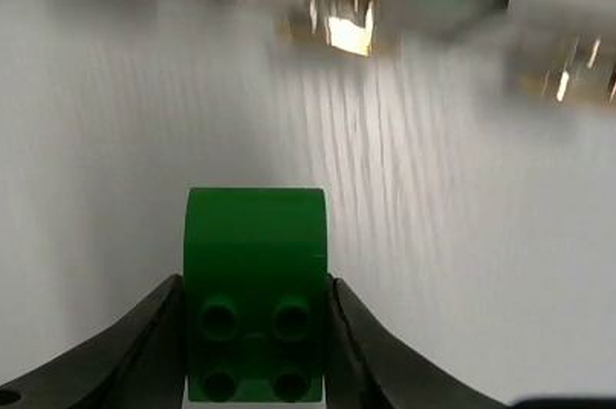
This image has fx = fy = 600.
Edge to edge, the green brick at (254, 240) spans 31 mm.
